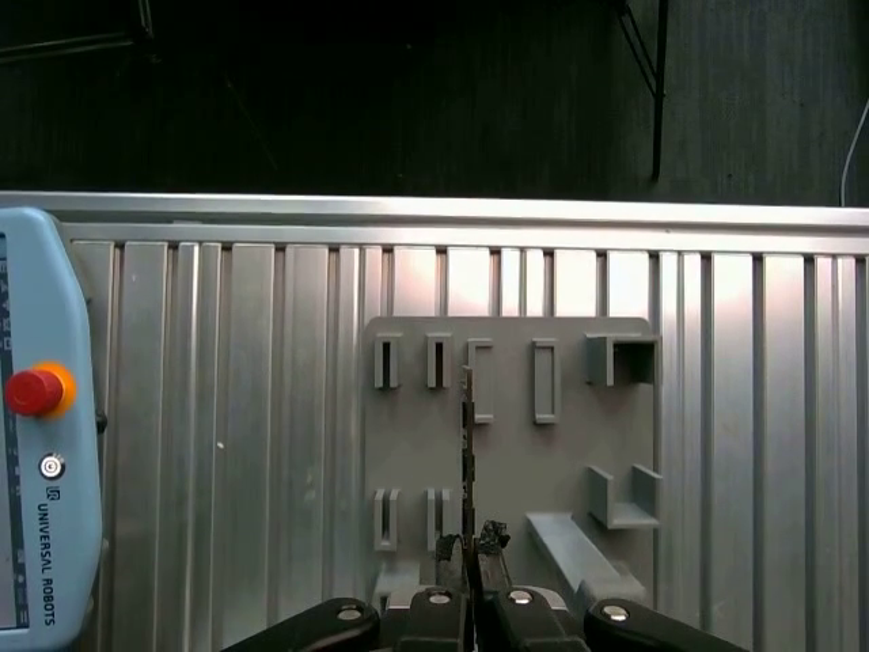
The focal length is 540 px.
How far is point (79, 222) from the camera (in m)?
0.394
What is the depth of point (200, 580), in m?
0.386
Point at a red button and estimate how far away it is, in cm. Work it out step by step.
Pixel: (34, 390)
Endpoints: (34, 370), (34, 414)
Span in the image = 414 − 370 = 44 px
True span ≈ 2.8 cm
Distance = focal length × true span / span in the image = 540 × 2.8 / 44 = 34.4 cm
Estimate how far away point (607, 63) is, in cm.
123.1
